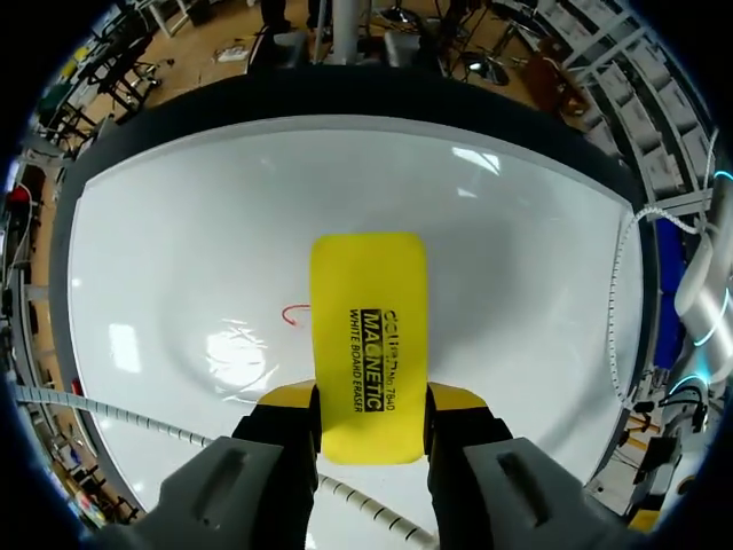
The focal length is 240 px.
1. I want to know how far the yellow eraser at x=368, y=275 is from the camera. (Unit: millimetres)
Roughly 90 mm.
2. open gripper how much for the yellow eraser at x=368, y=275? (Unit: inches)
Roughly 1.7 in.
